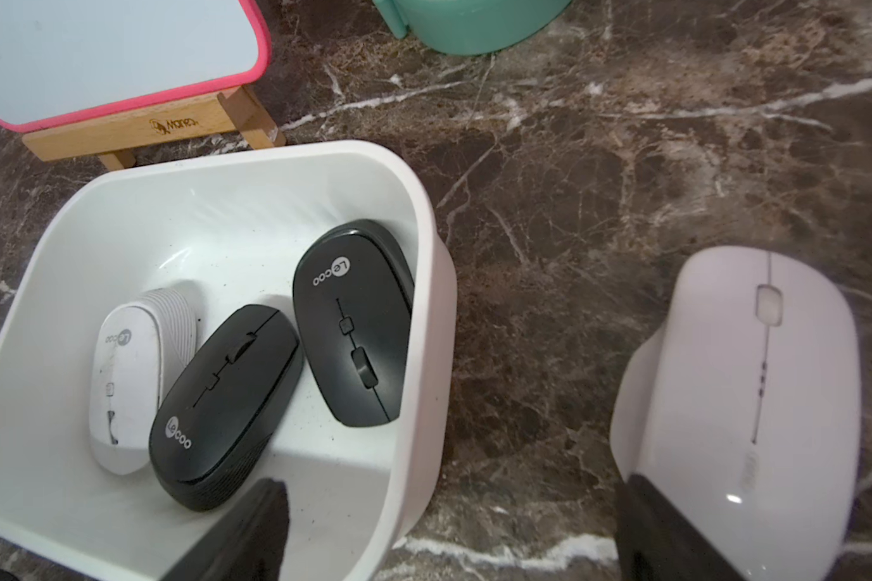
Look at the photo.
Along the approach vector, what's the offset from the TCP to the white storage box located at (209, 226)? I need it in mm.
185 mm
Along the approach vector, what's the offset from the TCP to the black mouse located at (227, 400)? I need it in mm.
92 mm
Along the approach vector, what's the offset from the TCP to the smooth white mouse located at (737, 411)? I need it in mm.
38 mm
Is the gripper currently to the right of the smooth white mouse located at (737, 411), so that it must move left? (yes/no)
no
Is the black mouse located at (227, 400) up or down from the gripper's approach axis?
down
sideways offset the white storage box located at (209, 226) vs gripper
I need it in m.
0.149 m to the left
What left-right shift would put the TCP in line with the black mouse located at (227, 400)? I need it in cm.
10.6 cm to the left
